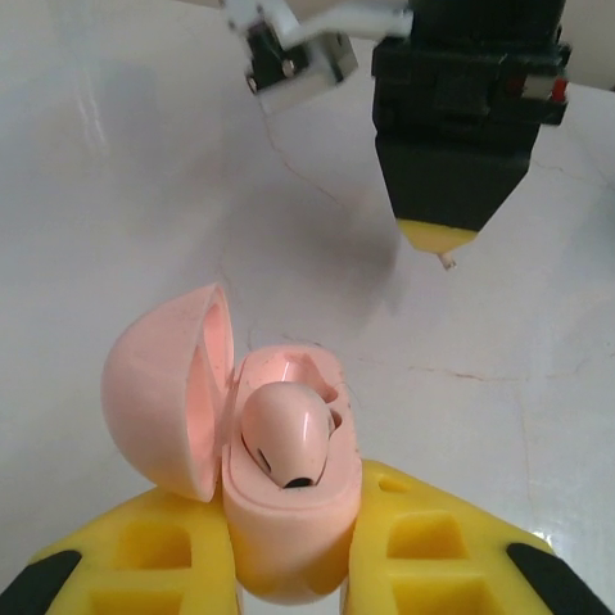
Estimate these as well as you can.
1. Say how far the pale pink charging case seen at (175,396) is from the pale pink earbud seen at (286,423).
1.6 centimetres
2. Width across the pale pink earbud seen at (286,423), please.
1.3 centimetres
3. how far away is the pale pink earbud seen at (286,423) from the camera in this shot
7.0 centimetres
